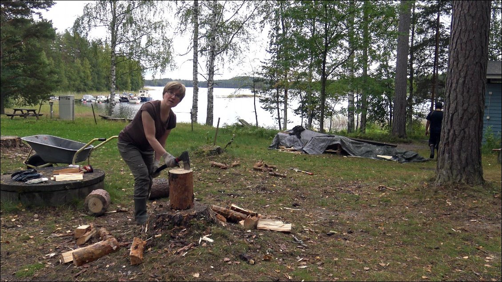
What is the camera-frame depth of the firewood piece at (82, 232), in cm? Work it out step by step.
Edge pixels: (74, 237), (89, 225)
True size parallel to the image plane ≈ 21.4 cm
Apparent size = sqrt((89 - 74)^2 + (237 - 225)^2) = 19 px
Focal length ≈ 350 px
Depth = focal length * true size / apparent size = 350 * 21.4 / 19 = 394.2 cm
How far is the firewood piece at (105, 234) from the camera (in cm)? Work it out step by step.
Edge pixels: (100, 227), (110, 238)
True size parallel to the image plane ≈ 15.5 cm
Apparent size = sqrt((110 - 100)^2 + (238 - 227)^2) = 15 px
Depth = focal length * true size / apparent size = 350 * 15.5 / 15 = 361.7 cm
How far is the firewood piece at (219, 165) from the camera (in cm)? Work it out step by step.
Edge pixels: (210, 163), (228, 167)
True size parallel to the image plane ≈ 40.4 cm
Apparent size = sqrt((228 - 210)^2 + (167 - 163)^2) = 18 px
Depth = focal length * true size / apparent size = 350 * 40.4 / 18 = 785.6 cm
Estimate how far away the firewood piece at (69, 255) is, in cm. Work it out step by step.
Edge pixels: (61, 254), (83, 248)
True size parallel to the image plane ≈ 21.0 cm
Apparent size = sqrt((83 - 61)^2 + (254 - 248)^2) = 23 px
Depth = focal length * true size / apparent size = 350 * 21.0 / 23 = 319.6 cm
